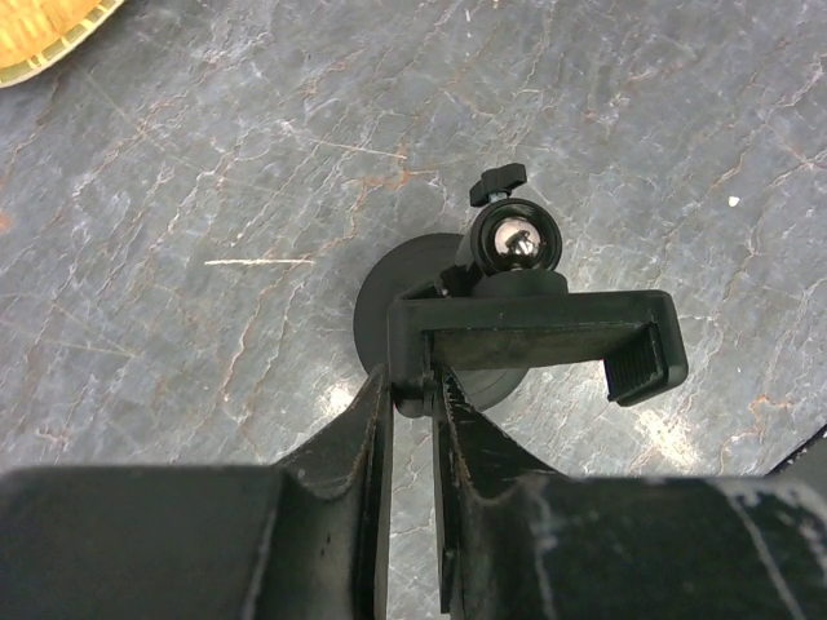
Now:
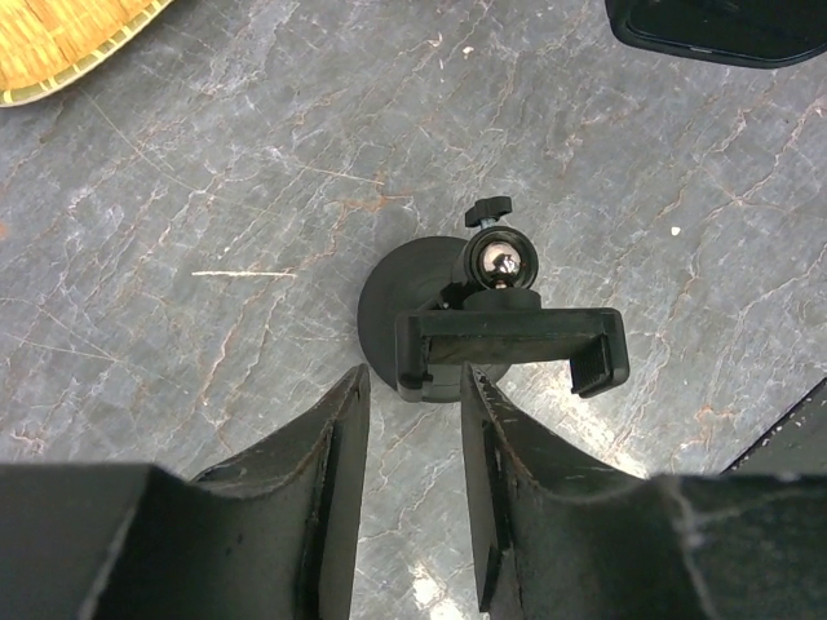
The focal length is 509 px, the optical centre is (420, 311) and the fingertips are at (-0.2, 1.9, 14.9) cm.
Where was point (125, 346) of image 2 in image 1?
[141, 341]
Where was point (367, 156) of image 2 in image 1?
[387, 127]
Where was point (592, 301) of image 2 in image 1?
[637, 283]
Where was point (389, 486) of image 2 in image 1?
[418, 482]
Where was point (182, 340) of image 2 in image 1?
[199, 334]
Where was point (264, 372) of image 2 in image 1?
[285, 366]
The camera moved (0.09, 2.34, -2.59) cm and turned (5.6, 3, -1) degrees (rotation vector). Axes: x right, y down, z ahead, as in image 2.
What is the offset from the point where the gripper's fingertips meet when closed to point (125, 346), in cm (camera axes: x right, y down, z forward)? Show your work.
Same point in image 1: (141, 341)
Lens distortion: small
With the camera's turn undone = (141, 341) rotated by (-5.6, -3, 1) degrees = (101, 388)
Shift in y = 388 − 346 = 42 px
Pixels from centre = 388 − 311 = 77 px
Depth = (focal length × move down − pixels from centre × move ahead) ÷ shift = (509 × 2.34 − 77 × (-2.59)) ÷ 42 = (1191.06 − (-199.43)) ÷ 42 = 1390.49 ÷ 42 = 33.1 cm
Right of the camera ≈ -19.4 cm
Down from the camera ≈ 2.3 cm
From the fingertips = (right, down, depth) − fingertips = (-19.4, 2.3, 33.1) − (-0.2, 1.9, 14.9) = (-19.2, 0.4, 18.2) cm
Between the fingers? no
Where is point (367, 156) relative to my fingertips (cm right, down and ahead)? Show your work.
Same point in image 1: (387, 127)
Lens distortion: small
With the camera's turn undone = (387, 127) rotated by (-5.6, -3, 1) degrees = (364, 180)
Shift in y = 180 − 156 = 24 px
Pixels from centre = 180 − 311 = -131 px
Depth = (focal length × move down − pixels from centre × move ahead) ÷ shift = (509 × 2.34 − (-131) × (-2.59)) ÷ 24 = (1191.06 − 339.29) ÷ 24 = 851.77 ÷ 24 = 35.5 cm
Right of the camera = (x − centre x) × depth ÷ focal length = (367 − 420) × 35.5 ÷ 509 = -3.7 cm
Down from the camera = (y − centre y) × depth ÷ focal length = (156 − 311) × 35.5 ÷ 509 = -10.8 cm
From the fingertips = (right, down, depth) − fingertips = (-3.7, -10.8, 35.5) − (-0.2, 1.9, 14.9) = (-3.5, -12.7, 20.6) cm
Between the fingers? no
